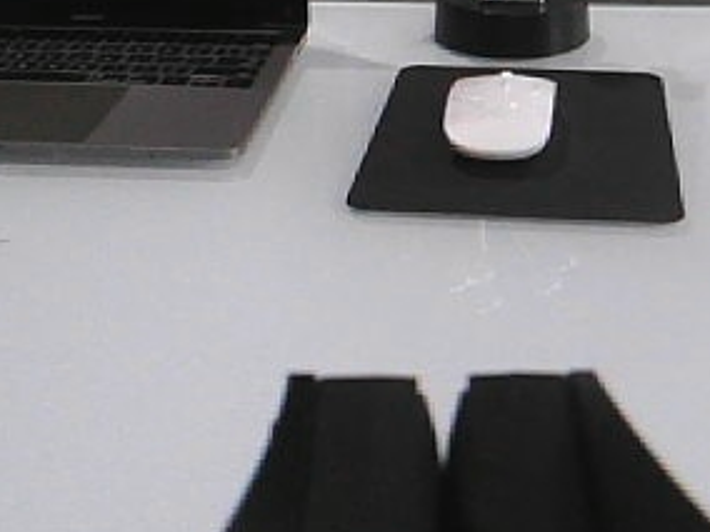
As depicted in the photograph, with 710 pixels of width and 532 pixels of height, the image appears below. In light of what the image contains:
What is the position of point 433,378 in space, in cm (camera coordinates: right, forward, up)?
(3.0, 47.3, -4.2)

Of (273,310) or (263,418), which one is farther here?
(273,310)

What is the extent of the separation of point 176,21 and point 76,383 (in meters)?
0.413

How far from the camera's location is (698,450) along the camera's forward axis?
1.410ft

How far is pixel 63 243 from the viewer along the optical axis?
22.79 inches

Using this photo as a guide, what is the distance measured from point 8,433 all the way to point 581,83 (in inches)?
16.66

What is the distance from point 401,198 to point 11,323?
19.4cm

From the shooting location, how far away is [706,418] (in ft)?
1.462

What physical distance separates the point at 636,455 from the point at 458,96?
1.898ft

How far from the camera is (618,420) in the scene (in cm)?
10.6

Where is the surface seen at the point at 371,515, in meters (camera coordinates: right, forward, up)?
(0.001, 0.094, -0.018)

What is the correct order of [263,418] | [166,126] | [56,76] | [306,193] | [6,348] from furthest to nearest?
[56,76], [166,126], [306,193], [6,348], [263,418]

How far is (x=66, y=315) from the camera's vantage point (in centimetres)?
52.3

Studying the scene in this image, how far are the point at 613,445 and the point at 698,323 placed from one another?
0.418 m

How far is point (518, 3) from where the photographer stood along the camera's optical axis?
79.5 cm

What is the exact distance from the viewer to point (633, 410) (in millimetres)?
450

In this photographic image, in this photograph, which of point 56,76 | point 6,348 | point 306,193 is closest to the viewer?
point 6,348

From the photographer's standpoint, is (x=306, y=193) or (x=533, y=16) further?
(x=533, y=16)

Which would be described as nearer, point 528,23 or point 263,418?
point 263,418

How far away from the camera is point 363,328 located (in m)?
0.506

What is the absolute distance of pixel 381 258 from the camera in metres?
0.559

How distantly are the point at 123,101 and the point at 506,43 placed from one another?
248mm

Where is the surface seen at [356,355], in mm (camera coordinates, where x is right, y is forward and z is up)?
(1, 488, -35)
